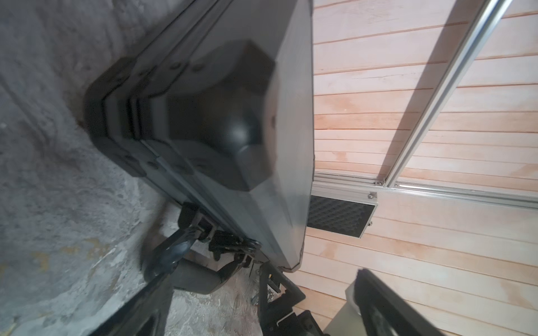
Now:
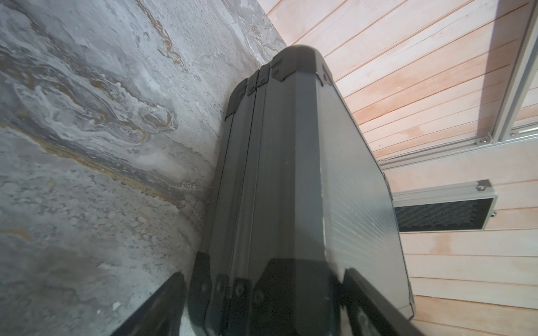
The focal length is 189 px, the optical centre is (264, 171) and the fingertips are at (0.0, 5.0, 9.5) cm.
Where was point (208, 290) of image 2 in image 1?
[124, 77]
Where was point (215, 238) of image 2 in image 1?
[150, 50]
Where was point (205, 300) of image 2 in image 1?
[116, 84]
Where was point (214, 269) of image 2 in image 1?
[141, 64]
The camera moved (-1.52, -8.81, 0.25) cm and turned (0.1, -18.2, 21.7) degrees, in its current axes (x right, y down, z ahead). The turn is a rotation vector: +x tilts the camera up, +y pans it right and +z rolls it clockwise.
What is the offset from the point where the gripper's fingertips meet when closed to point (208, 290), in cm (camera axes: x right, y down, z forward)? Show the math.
Match in image 1: (124, 77)
Lens distortion: small
Without the rotation = (124, 77) rotated by (-0.1, 18.2, -21.7) degrees = (181, 132)
Parallax in y = 132 − 290 = -158 px
Pixels from centre = 132 − 171 = -39 px
Depth = (focal length × move down − pixels from centre × move ahead) ÷ parallax = (189 × (-8.81) − (-39) × 0.25) ÷ (-158) = (-1665.09 − (-9.75)) ÷ (-158) = -1655.34 ÷ (-158) = 10.5 cm
Right of the camera ≈ -3.1 cm
Down from the camera ≈ 6.2 cm
Offset = (right, down, depth) − fingertips = (-3.1, 6.2, 10.5) − (0.0, 5.0, 9.5) = (-3.1, 1.2, 1.0) cm
Between the fingers? maybe
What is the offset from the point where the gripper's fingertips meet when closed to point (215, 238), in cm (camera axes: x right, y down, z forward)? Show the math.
Match in image 1: (150, 50)
Lens distortion: small
Without the rotation = (150, 50) rotated by (-0.1, 18.2, -21.7) degrees = (190, 101)
Parallax in y = 101 − 238 = -137 px
Pixels from centre = 101 − 171 = -70 px
Depth = (focal length × move down − pixels from centre × move ahead) ÷ parallax = (189 × (-8.81) − (-70) × 0.25) ÷ (-137) = (-1665.09 − (-17.5)) ÷ (-137) = -1647.59 ÷ (-137) = 12.0 cm
Right of the camera ≈ -3.1 cm
Down from the camera ≈ 4.0 cm
Offset = (right, down, depth) − fingertips = (-3.1, 4.0, 12.0) − (0.0, 5.0, 9.5) = (-3.1, -1.0, 2.5) cm
Between the fingers? no
